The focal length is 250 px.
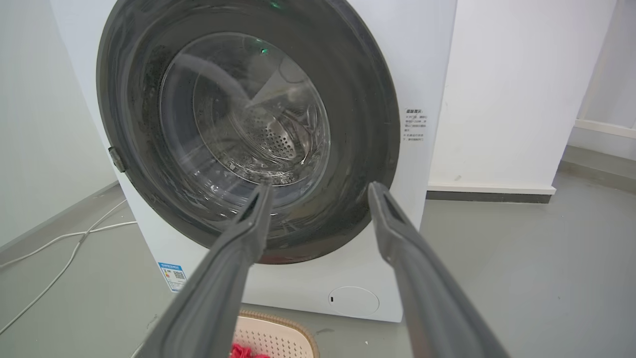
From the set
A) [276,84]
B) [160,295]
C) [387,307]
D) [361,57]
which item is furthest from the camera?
[160,295]

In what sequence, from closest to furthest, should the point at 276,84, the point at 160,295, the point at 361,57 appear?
the point at 361,57, the point at 276,84, the point at 160,295

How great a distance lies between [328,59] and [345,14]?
5.5cm

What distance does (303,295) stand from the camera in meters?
0.587

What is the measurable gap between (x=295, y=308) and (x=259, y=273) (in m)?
0.139

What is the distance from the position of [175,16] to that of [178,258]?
0.530 metres

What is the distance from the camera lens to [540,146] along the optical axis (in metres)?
0.887

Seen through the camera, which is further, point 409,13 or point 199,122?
point 199,122

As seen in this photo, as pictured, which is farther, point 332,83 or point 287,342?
point 287,342

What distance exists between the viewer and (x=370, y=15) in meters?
0.313

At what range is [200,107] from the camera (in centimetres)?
45.9

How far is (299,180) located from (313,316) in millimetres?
387

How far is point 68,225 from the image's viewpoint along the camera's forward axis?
3.520ft

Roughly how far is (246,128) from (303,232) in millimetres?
225

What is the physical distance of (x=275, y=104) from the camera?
0.431 meters

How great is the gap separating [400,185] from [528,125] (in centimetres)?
79.5

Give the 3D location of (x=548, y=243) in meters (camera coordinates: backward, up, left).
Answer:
(-0.780, -0.221, -0.766)

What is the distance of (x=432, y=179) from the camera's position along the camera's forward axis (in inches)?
40.50

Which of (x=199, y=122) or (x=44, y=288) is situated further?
(x=44, y=288)

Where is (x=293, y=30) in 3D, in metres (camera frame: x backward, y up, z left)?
(-0.311, 0.186, 0.028)

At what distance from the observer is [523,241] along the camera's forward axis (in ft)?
2.619

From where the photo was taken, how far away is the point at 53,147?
3.440ft

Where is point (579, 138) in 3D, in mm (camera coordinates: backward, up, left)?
(-1263, 201, -1422)
